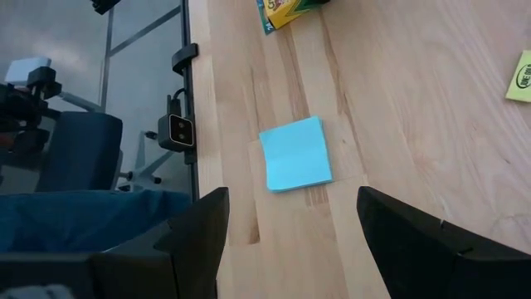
closer to fingertips, the little yellow eraser vs the yellow-green crayon box at pixel (280, 12): the little yellow eraser
